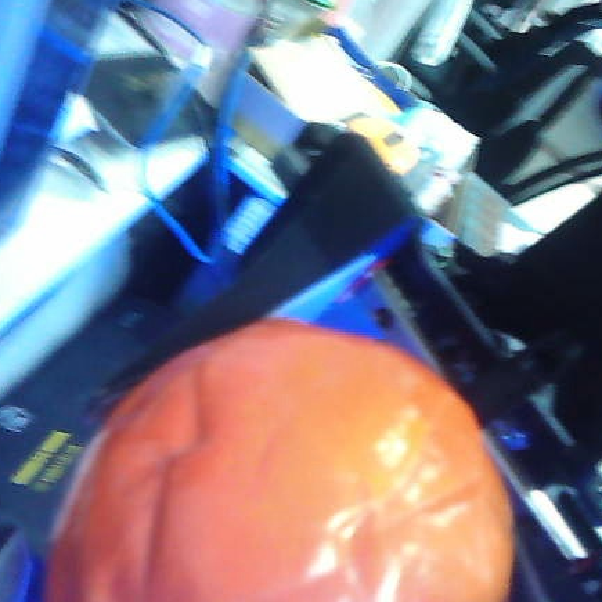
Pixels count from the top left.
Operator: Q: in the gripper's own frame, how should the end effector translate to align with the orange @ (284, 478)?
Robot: 0.4 centimetres right / 2.0 centimetres up
